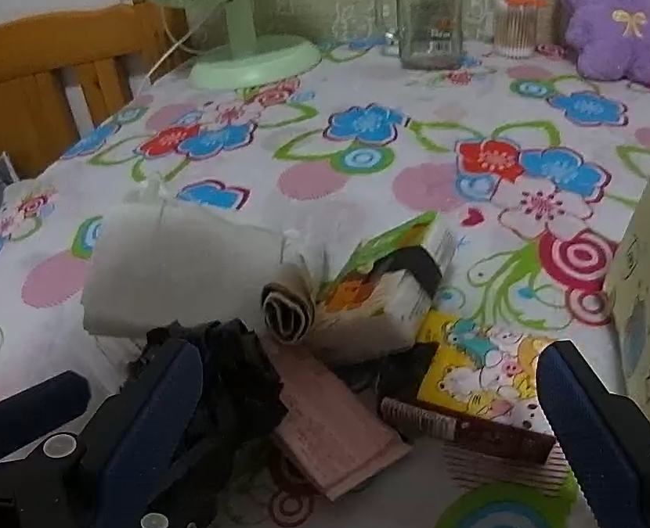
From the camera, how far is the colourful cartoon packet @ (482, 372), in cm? Approximately 18 centimeters.
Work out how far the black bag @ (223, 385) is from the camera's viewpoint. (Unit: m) It's roughly 0.16 meters from the lens.
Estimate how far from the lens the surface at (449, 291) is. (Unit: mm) The depth is 246 millimeters.
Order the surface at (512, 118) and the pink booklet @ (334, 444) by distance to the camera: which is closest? It's the pink booklet @ (334, 444).
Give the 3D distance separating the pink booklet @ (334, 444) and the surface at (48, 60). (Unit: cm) Best guess: 86 centimeters.
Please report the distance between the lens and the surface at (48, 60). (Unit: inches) Depth: 28 inches.
